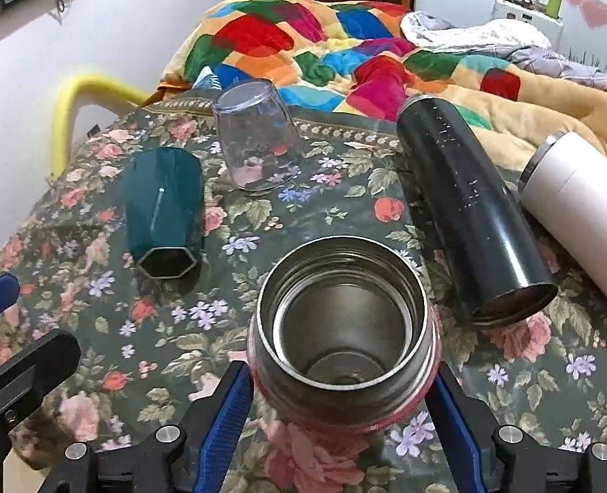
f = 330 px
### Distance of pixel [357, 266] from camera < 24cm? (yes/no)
Yes.

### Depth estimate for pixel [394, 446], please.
Around 15.9cm.

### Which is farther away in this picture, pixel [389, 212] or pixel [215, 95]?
Pixel [215, 95].

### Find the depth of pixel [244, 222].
Around 27.7cm.

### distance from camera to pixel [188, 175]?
Around 24.9cm.

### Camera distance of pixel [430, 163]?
Around 22.6cm.

